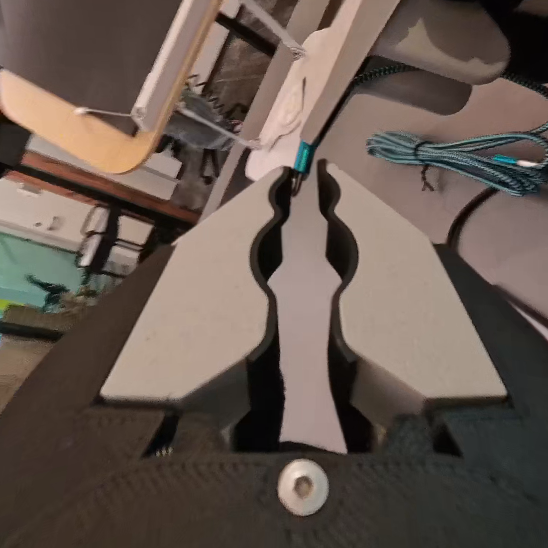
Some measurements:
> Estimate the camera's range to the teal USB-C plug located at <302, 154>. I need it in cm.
14 cm
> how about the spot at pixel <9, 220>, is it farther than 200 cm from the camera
yes
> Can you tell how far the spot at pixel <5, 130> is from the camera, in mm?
1474 mm
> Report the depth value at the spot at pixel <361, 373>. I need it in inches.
3 in
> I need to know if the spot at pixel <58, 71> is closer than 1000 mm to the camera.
yes
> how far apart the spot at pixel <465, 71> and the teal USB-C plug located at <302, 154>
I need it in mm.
63 mm
